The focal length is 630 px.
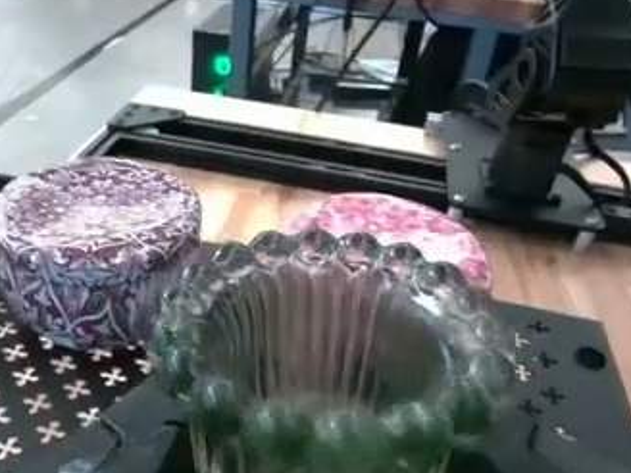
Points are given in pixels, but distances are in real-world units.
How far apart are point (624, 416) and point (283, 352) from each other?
0.462 ft

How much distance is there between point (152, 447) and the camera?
0.216ft

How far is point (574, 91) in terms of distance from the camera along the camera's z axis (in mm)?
480

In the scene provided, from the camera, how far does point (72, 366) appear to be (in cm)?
16.9

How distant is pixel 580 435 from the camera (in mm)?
175

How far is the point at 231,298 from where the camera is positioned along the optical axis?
79 millimetres

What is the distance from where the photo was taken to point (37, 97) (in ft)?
8.577

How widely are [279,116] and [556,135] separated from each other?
1.015 ft

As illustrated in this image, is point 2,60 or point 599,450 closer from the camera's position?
point 599,450

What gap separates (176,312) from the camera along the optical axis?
0.247ft

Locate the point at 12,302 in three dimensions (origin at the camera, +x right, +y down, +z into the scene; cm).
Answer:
(-8.9, 1.9, 17.3)

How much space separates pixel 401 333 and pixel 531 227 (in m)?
0.479

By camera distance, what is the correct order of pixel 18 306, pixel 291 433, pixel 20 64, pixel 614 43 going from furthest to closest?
pixel 20 64, pixel 614 43, pixel 18 306, pixel 291 433

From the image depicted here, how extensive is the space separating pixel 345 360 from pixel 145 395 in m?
0.027

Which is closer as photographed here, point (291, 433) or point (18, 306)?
point (291, 433)

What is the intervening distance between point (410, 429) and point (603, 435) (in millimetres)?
137

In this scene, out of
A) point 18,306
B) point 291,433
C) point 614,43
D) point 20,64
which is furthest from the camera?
point 20,64

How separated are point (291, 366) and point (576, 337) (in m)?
0.154

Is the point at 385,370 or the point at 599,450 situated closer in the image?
the point at 385,370

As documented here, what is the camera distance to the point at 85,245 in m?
0.164

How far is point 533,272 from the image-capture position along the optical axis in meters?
0.488

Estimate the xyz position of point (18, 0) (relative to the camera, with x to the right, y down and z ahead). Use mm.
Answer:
(-1789, -1418, 3647)

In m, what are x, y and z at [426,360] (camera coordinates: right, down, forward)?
(0.013, 0.015, 0.076)
